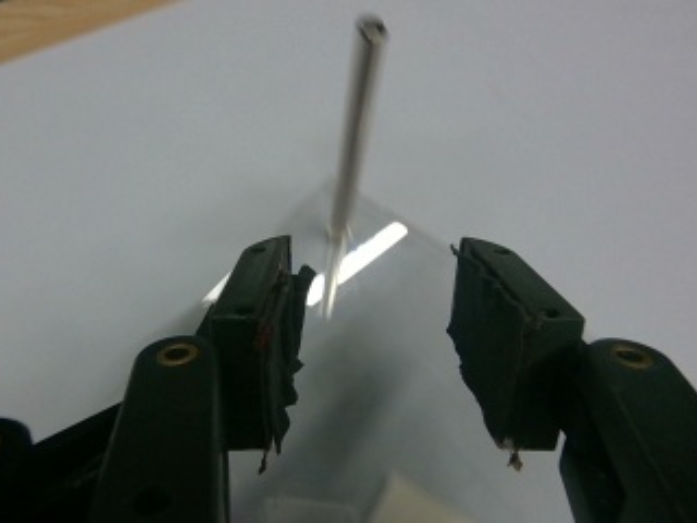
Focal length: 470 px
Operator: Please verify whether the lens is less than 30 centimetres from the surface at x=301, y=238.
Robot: Yes.
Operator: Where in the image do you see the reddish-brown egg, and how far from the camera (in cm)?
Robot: No reddish-brown egg visible.
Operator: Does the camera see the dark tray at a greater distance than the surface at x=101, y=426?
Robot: No dark tray in view.
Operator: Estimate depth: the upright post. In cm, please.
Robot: Approx. 17.7 centimetres.
